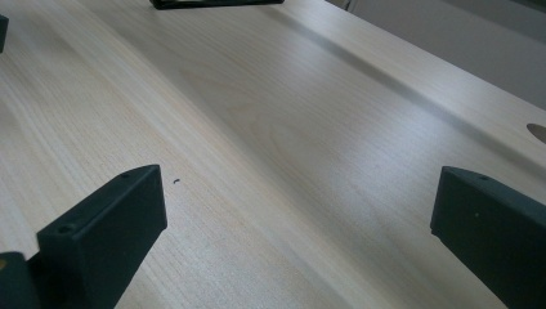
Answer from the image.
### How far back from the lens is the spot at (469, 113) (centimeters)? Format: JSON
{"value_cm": 23}

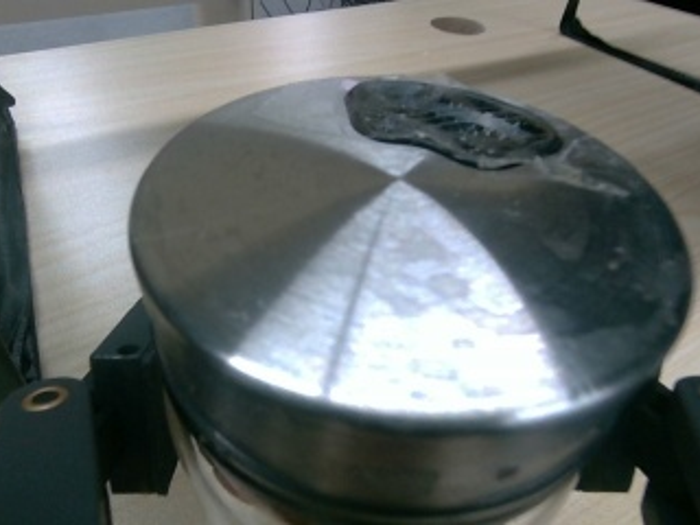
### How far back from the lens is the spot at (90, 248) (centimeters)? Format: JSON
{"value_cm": 17}

